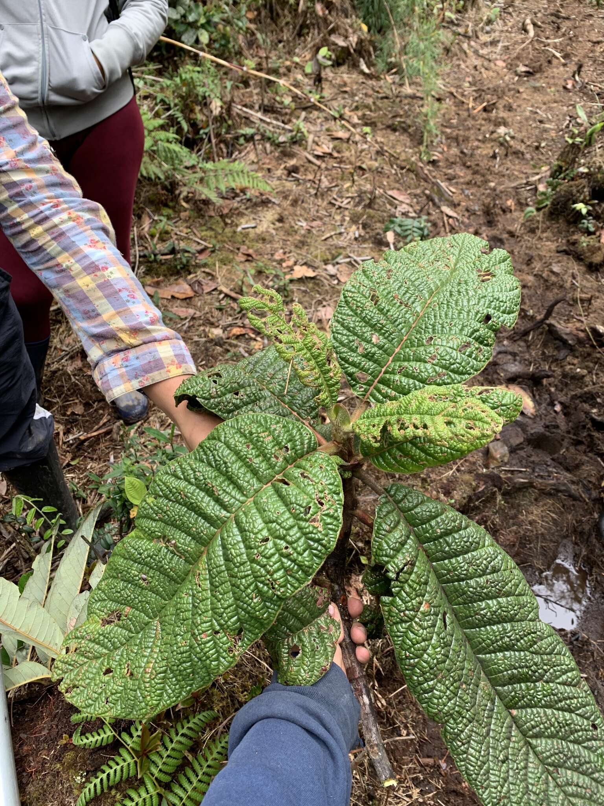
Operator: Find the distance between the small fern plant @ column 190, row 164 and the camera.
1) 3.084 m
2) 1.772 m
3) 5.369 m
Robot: 2
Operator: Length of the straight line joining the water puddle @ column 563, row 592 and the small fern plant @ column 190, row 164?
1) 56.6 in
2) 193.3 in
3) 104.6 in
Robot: 1
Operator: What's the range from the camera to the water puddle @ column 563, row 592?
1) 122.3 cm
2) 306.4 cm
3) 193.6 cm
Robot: 1
